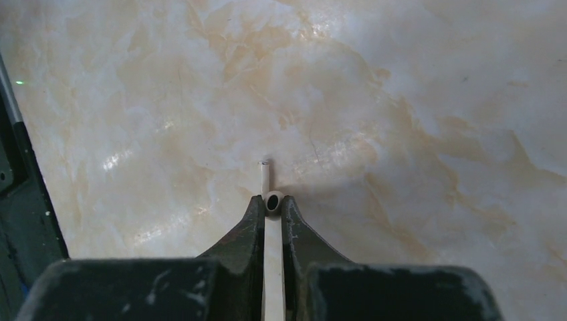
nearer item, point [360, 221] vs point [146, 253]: point [360, 221]
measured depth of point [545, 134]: 11.2 centimeters
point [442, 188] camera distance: 12.8 centimeters
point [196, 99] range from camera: 17.3 centimeters
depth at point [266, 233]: 9.5 centimeters
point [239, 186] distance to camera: 16.7 centimeters
